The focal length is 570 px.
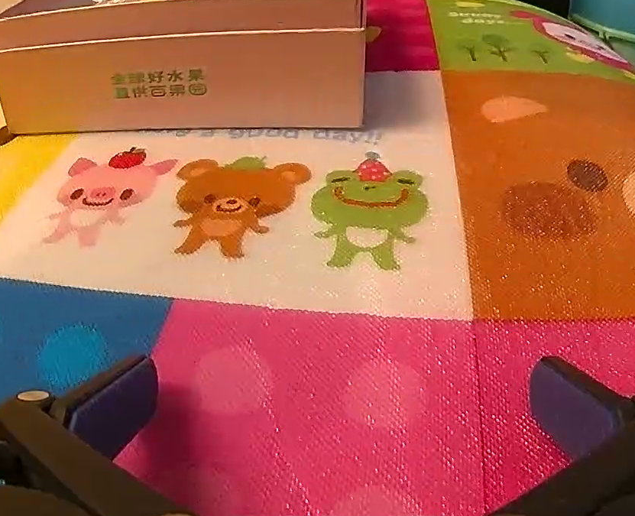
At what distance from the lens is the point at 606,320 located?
0.536ft

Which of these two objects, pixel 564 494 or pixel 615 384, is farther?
pixel 615 384

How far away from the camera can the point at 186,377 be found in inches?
6.20

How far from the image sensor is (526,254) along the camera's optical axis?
19.1cm

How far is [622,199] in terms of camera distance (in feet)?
0.689

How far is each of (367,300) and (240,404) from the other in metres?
0.054

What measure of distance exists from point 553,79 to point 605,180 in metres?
0.107

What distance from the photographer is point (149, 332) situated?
172mm

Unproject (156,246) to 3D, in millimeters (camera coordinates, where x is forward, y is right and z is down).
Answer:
(204, -59, -4)

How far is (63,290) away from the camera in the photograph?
0.187 meters

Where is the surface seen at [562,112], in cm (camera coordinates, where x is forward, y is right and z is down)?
(27.0, 12.7, -7.5)

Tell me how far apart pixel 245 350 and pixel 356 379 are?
0.034 m

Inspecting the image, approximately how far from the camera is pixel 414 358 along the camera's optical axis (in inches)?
6.31

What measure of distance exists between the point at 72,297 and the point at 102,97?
12.6 cm

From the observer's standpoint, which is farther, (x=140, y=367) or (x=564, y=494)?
(x=140, y=367)

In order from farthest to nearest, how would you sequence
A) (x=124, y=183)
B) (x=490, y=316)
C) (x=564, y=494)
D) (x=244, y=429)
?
(x=124, y=183)
(x=490, y=316)
(x=244, y=429)
(x=564, y=494)

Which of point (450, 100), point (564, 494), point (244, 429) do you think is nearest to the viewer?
point (564, 494)

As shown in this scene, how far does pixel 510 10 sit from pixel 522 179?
0.264m

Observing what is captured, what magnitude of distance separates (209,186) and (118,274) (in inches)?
2.37

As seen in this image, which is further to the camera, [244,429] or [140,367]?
[244,429]

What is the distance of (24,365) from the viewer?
16.0cm

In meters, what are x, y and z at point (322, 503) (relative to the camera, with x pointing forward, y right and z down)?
(0.126, 0.001, 0.058)

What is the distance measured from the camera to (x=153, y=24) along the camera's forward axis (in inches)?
9.49
